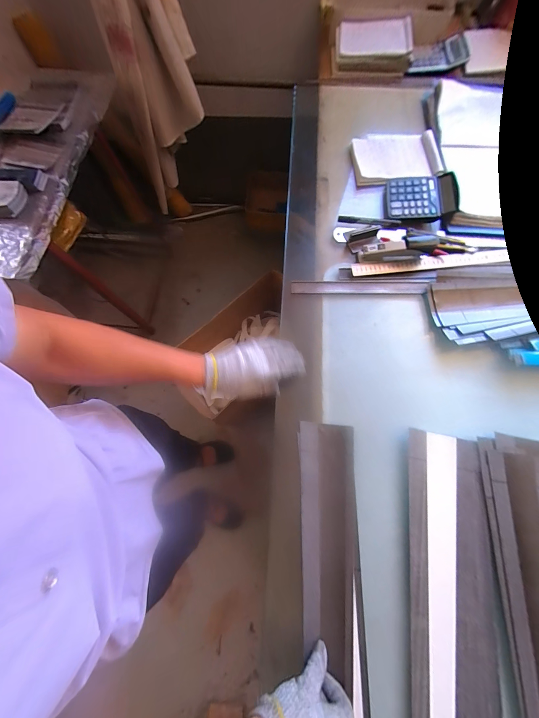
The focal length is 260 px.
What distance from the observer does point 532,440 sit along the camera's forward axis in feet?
1.548

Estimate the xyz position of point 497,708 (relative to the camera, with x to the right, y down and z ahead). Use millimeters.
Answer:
(309, 473, 373)

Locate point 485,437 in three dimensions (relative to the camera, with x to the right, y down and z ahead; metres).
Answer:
(0.382, 0.138, 0.469)

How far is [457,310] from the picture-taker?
54.1cm

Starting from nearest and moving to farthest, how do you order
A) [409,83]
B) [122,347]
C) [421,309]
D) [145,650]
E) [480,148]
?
1. [122,347]
2. [421,309]
3. [480,148]
4. [409,83]
5. [145,650]

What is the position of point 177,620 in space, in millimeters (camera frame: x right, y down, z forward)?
(-366, 1040, 1073)

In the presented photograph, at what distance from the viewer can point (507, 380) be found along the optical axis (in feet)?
1.742

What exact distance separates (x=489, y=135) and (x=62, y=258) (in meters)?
1.357

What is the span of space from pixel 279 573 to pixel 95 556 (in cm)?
116.4

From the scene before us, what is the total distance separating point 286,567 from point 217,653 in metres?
0.358

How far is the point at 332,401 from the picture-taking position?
0.498m

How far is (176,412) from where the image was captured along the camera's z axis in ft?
4.163

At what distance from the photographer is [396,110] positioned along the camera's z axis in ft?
2.637

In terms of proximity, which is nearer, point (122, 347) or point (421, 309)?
point (122, 347)

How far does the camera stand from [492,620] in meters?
0.401

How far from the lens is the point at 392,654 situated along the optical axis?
1.302 feet

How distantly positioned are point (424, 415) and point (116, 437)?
526mm

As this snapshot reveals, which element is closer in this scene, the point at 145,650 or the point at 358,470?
the point at 358,470

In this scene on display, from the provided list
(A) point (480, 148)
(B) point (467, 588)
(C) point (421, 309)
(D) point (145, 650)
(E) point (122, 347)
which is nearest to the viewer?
(E) point (122, 347)

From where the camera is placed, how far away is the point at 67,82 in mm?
842

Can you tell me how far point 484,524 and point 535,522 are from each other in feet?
0.303

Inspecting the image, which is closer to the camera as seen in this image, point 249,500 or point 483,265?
point 483,265

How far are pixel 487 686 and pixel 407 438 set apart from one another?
330 millimetres
